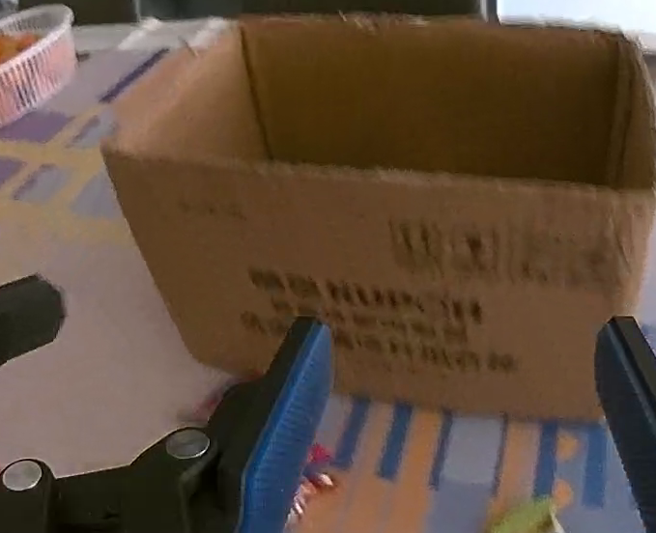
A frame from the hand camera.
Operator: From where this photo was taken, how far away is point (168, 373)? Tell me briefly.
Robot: Close to 35.2 centimetres.
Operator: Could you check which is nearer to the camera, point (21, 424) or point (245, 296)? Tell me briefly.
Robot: Point (245, 296) is nearer the lens.
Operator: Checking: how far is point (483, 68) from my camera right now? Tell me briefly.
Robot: Looks like 30.1 centimetres.
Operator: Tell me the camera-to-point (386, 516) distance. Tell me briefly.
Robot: 26.7 centimetres, roughly.
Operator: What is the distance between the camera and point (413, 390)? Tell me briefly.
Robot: It's roughly 28.9 centimetres from the lens.
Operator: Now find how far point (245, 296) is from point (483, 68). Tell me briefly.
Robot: About 17.3 centimetres, straight-line.
